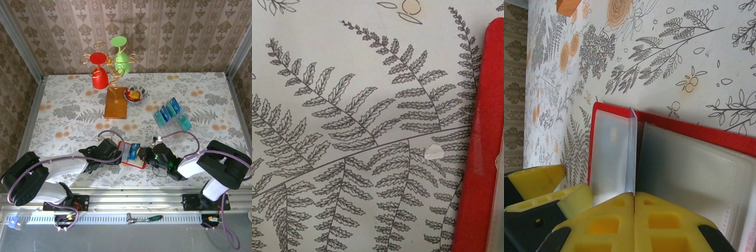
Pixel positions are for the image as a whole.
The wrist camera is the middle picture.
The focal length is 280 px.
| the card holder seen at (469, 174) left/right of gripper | right |
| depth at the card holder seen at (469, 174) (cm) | 9.9 |
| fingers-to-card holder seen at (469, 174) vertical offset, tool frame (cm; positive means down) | -1.5 |
